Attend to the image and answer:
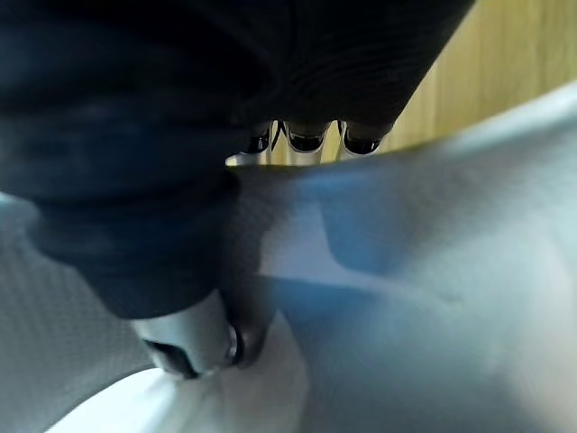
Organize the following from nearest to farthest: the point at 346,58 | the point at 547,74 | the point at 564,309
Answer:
the point at 346,58 < the point at 564,309 < the point at 547,74

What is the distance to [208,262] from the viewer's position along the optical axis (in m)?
0.064

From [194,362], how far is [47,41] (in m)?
0.071

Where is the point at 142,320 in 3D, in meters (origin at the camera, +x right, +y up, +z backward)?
(-0.031, -0.021, -0.062)

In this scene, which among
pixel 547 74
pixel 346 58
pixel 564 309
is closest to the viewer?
pixel 346 58

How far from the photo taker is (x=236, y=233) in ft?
0.309

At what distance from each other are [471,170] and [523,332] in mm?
74

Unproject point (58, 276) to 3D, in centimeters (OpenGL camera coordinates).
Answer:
(-5.4, -1.2, -6.5)

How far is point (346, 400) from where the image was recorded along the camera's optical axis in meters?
0.093

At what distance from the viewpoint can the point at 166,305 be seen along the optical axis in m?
0.061

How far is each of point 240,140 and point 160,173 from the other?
0.069ft

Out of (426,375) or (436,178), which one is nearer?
(426,375)

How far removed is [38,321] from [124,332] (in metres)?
0.021

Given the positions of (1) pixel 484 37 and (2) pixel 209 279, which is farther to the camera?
(1) pixel 484 37

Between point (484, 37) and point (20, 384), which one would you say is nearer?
point (20, 384)

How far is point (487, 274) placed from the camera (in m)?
0.105

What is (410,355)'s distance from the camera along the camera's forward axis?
72 mm

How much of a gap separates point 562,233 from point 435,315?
0.062 meters

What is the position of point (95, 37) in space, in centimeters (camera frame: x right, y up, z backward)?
(-2.4, 2.4, -3.5)

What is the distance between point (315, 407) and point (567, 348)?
0.073m

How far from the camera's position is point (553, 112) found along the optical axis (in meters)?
0.108

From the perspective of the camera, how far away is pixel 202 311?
0.219 ft

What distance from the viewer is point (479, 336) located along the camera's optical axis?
72 millimetres
